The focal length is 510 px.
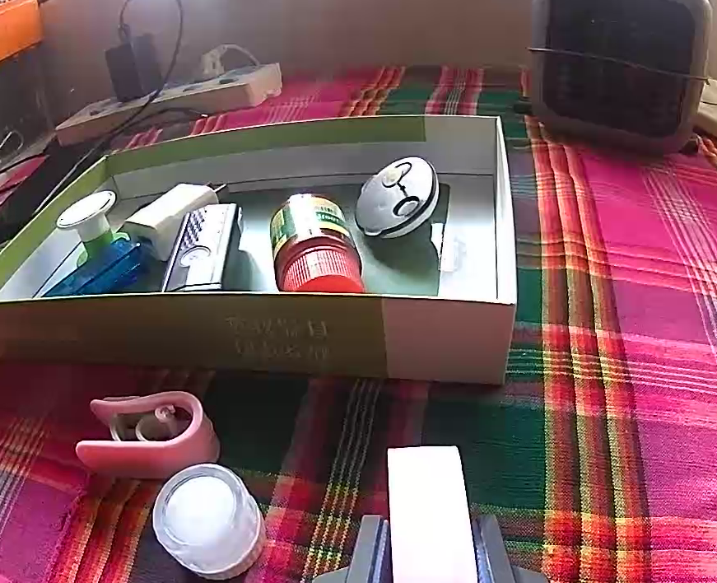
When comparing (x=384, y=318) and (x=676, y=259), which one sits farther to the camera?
(x=676, y=259)

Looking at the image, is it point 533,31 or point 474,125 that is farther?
point 533,31

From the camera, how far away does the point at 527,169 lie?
282 millimetres

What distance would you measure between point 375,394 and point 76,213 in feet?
0.607

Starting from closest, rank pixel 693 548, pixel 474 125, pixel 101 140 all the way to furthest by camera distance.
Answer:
pixel 693 548 < pixel 474 125 < pixel 101 140

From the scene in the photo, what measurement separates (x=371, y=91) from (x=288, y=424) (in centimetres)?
35.6

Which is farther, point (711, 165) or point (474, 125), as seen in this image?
point (711, 165)

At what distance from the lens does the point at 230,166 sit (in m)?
0.286

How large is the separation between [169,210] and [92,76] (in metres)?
0.506

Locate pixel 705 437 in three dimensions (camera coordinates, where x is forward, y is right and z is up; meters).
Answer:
(0.128, 0.110, -0.042)

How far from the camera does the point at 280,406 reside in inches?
6.31

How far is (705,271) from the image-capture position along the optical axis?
0.196 m

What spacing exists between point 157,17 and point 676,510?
0.657m

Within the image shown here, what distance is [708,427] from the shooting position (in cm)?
13.1

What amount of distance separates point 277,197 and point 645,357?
0.198m

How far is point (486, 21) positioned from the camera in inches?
17.72

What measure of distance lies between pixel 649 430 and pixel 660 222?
14.3 centimetres

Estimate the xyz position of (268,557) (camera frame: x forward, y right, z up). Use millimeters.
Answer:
(119, -26, -69)

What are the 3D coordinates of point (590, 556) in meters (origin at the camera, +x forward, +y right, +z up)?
(0.107, 0.059, -0.066)

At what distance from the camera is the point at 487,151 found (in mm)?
253

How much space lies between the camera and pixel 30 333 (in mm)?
184

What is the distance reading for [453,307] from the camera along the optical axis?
0.139m

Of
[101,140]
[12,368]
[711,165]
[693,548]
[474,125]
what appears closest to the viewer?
[693,548]
